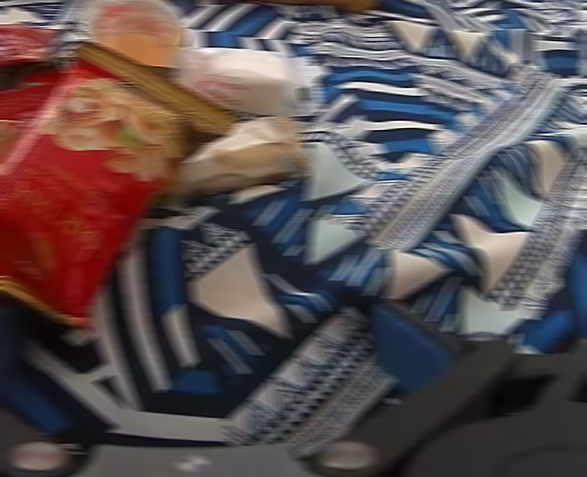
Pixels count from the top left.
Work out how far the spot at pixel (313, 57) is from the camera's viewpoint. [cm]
26.5
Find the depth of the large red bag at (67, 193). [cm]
13.3
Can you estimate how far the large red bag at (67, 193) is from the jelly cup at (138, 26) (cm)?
10.9
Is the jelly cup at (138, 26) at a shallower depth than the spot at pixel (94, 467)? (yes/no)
No
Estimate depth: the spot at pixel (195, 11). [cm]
28.7
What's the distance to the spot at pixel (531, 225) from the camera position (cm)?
19.0
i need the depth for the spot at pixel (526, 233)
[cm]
18.4
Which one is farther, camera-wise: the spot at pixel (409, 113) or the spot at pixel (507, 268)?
spot at pixel (409, 113)
